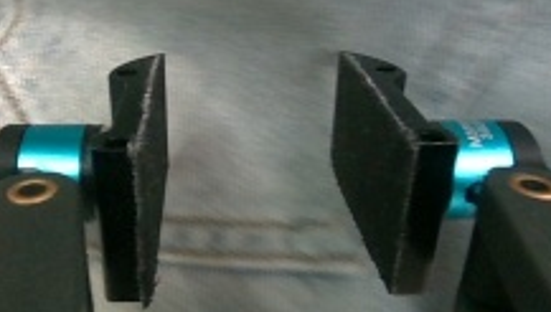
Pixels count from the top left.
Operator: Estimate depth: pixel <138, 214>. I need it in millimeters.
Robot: 78mm
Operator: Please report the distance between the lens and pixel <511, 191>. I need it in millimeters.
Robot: 75mm
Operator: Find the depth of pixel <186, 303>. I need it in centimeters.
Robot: 11.9cm
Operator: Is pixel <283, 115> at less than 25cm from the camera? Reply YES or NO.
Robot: YES
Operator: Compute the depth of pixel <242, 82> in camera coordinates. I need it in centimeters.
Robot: 14.6cm
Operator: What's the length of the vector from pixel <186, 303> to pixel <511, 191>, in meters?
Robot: 0.071m
